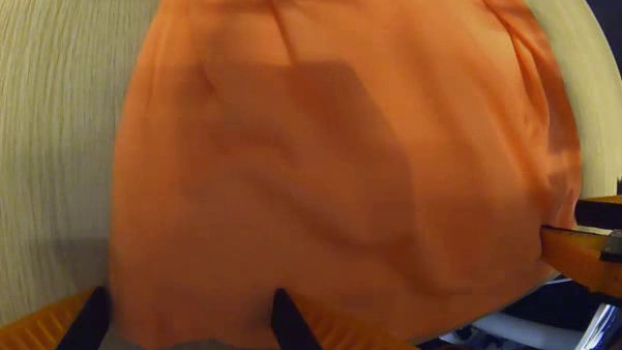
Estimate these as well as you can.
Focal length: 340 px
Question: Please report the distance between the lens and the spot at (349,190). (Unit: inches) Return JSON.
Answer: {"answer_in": 6.3}

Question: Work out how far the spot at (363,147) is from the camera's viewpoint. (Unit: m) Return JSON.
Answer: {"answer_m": 0.166}

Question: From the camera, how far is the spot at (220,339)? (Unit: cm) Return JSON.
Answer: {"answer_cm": 14.2}

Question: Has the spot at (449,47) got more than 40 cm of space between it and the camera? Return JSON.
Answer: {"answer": false}

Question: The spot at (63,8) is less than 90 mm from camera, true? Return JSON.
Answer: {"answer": false}

